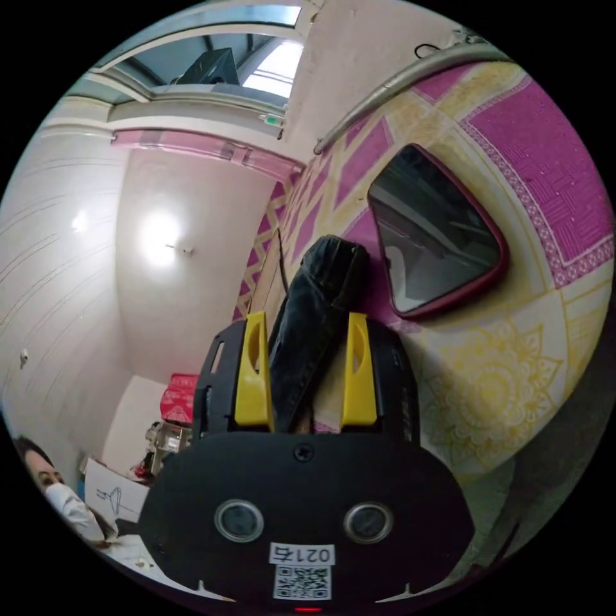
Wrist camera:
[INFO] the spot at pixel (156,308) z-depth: 2.54 m.
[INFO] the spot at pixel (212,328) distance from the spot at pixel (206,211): 2.00 m.
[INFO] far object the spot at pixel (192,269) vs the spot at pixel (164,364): The spot at pixel (164,364).
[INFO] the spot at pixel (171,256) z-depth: 2.21 m.
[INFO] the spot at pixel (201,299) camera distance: 2.70 m.
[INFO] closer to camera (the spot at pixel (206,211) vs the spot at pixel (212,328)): The spot at pixel (206,211).
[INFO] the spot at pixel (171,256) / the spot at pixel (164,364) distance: 2.44 m.
